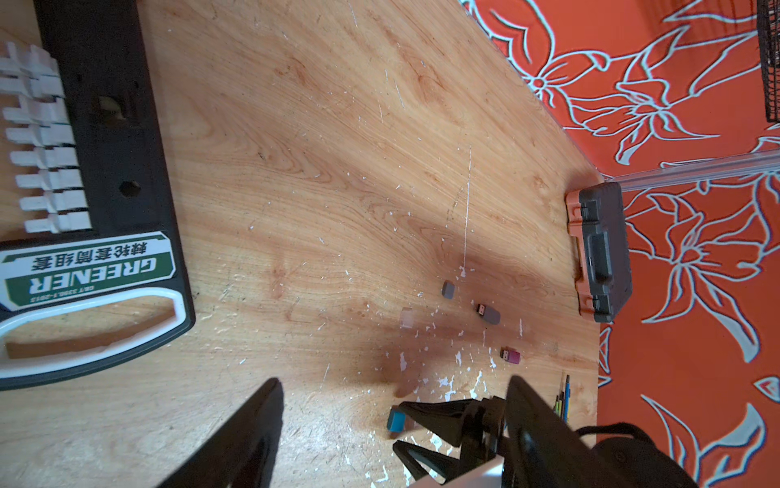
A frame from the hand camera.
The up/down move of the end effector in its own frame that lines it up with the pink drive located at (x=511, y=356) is 257 mm down.
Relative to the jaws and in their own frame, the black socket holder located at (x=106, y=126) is 174 mm left, 69 mm up and 112 mm forward.
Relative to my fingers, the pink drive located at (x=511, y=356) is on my right.
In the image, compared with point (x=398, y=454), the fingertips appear higher.
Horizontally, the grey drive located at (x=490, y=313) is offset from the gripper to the right.
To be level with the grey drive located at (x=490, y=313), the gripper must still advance 243 mm.
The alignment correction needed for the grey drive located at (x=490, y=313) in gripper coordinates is 138 mm right and 184 mm down.
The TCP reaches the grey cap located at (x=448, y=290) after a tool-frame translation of 68 mm right, 125 mm down and 218 mm forward.
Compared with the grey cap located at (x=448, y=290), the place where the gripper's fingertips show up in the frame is lower.
